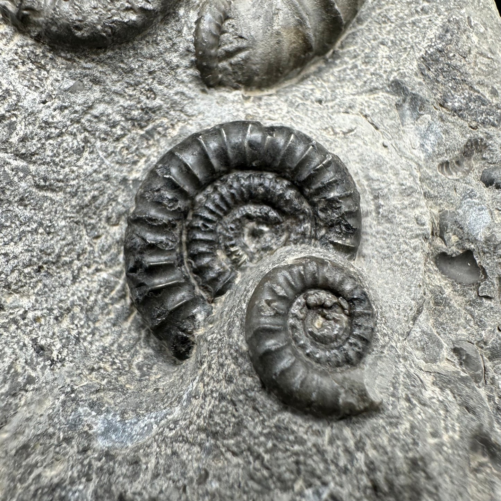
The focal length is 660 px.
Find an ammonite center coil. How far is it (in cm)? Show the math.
Pixel: (230, 217)
Opposite edges: (130, 285), (330, 153)
Apparent size = √((330 - 130)² + (285 - 153)²) = 240 px
True size ≈ 2.3 cm
Depth = focal length · true size / apparent size = 660 · 2.3 / 240 = 6.3 cm
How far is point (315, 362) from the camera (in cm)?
5.7
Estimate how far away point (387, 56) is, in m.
0.073
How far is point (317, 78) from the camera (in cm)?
7.2
